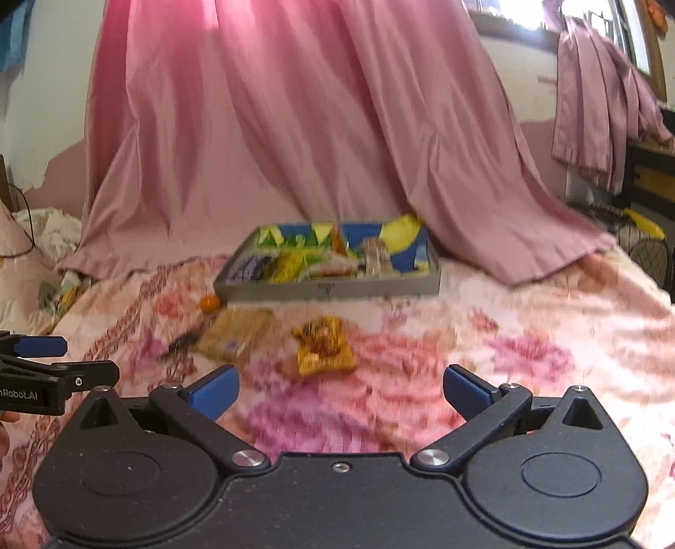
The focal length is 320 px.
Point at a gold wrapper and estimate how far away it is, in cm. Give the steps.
Location: (322, 346)
Opposite edges: (297, 349), (347, 342)
Span in the image = sqrt((347 - 297)^2 + (349 - 342)^2) = 50 px
Physical span: about 5.9 cm
Distance = focal length * physical span / span in the image = 320 * 5.9 / 50 = 37.8 cm
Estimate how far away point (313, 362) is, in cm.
33.7
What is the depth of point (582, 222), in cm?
43.2
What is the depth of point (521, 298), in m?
0.413
